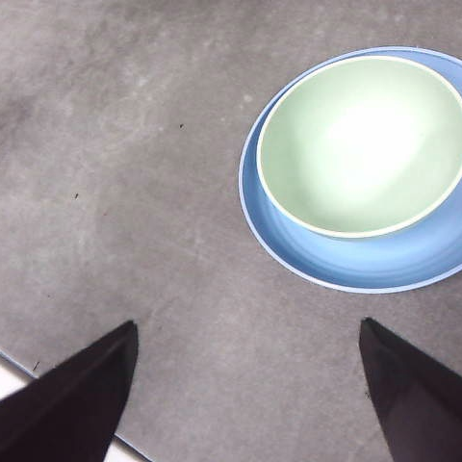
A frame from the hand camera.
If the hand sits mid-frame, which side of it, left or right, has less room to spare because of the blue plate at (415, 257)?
Right.
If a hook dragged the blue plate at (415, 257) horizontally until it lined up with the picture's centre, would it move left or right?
Left.
